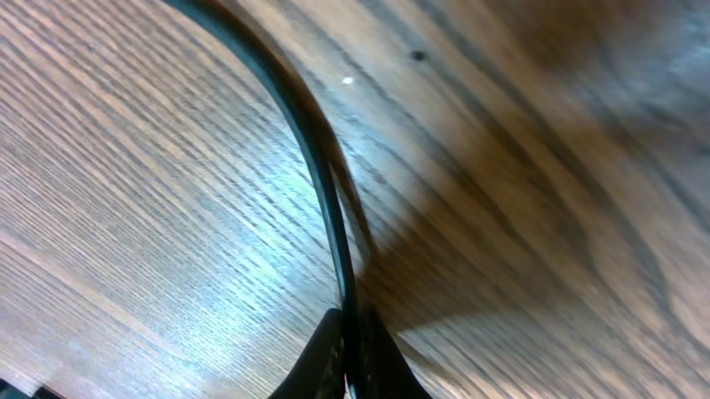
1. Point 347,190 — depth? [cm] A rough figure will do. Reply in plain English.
Close to 7 cm.
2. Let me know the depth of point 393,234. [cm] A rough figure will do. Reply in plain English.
Around 8 cm.
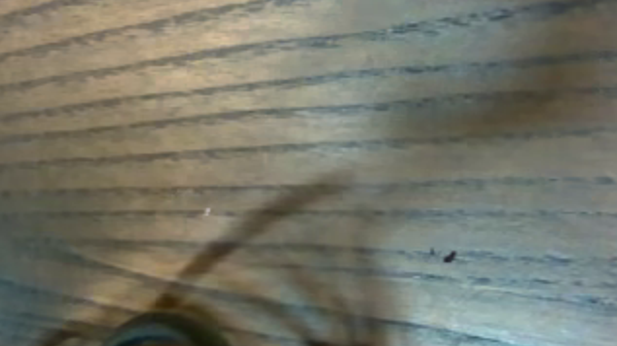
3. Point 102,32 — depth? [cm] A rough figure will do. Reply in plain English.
Close to 14 cm.
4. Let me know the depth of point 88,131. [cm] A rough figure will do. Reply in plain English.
Around 15 cm.
